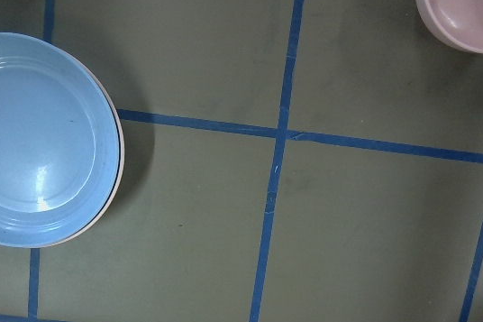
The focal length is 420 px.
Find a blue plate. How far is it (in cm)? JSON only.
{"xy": [29, 144], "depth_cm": 42.7}
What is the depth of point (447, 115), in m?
0.436
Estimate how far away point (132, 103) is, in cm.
42.8
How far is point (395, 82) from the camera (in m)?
0.429
